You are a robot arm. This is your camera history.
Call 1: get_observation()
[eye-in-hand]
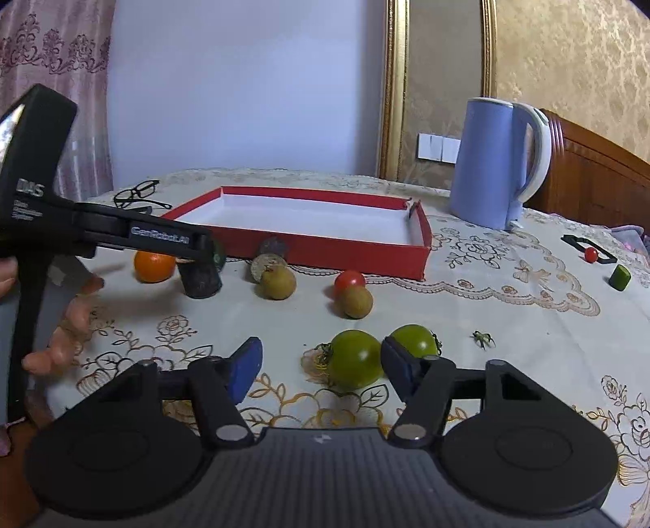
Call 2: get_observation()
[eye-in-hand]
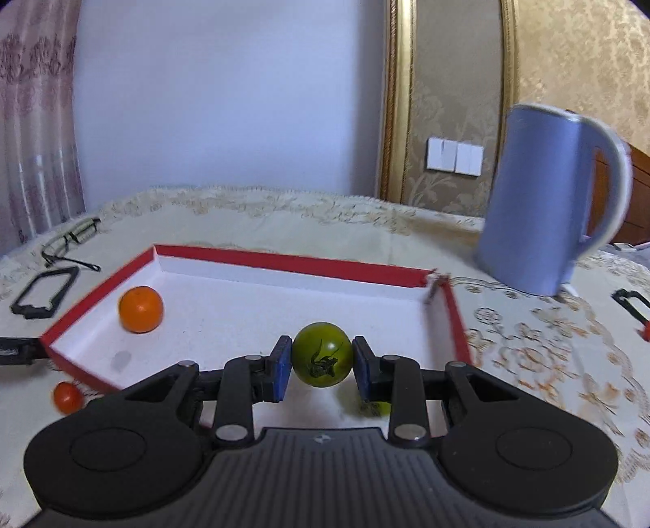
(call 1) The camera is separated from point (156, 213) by 46.7 centimetres.
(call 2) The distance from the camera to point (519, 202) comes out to 29.7 centimetres.
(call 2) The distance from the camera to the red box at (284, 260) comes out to 29.6 centimetres.
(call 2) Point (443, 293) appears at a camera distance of 25.9 centimetres.
